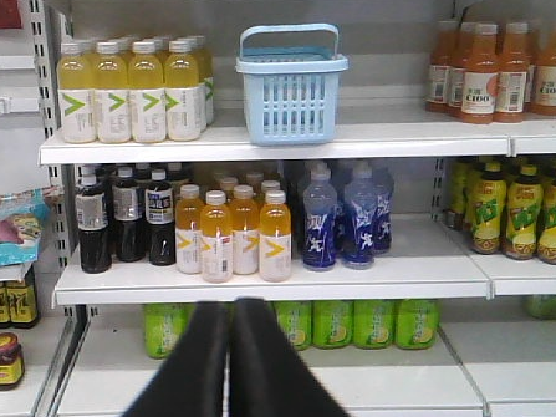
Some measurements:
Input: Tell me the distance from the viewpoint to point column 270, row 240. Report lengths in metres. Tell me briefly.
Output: The depth of point column 270, row 240 is 1.220 metres.
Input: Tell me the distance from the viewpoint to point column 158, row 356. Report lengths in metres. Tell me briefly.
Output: The depth of point column 158, row 356 is 1.417 metres.
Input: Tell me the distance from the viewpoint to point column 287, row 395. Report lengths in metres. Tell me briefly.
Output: The depth of point column 287, row 395 is 0.083 metres.
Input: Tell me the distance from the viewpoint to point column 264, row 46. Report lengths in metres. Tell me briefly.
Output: The depth of point column 264, row 46 is 1.426 metres.
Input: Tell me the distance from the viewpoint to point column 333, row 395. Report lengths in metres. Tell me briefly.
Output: The depth of point column 333, row 395 is 1.332 metres.
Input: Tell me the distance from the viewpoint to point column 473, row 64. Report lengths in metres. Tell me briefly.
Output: The depth of point column 473, row 64 is 1.261 metres.
